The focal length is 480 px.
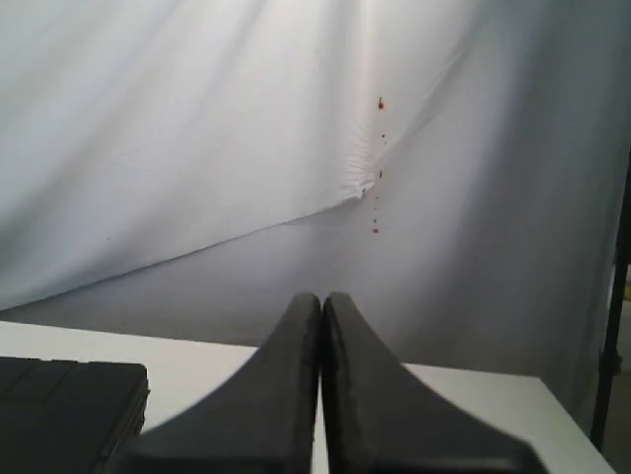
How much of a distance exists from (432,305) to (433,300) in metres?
0.011

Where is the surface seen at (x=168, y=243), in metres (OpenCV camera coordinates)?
(-0.306, 0.054, 1.019)

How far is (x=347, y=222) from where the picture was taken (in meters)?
1.002

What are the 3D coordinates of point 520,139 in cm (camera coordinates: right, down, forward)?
(40.1, -15.1, 95.4)

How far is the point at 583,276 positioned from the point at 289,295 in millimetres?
603

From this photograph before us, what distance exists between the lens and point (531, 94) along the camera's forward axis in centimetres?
93.4

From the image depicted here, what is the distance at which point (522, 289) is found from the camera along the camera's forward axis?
3.321 ft

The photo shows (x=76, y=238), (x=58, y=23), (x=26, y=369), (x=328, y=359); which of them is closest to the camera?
(x=328, y=359)

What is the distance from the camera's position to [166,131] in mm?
971

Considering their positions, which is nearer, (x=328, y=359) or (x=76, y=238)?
(x=328, y=359)

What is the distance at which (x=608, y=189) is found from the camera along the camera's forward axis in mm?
961

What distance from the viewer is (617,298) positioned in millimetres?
916

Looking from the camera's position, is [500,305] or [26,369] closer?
[26,369]

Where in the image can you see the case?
(70, 410)

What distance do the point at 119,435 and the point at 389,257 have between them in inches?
26.66

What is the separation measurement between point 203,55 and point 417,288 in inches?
24.91

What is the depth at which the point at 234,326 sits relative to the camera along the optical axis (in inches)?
41.57

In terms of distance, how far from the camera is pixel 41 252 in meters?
1.031

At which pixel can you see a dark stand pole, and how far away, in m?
(612, 325), 0.931 m
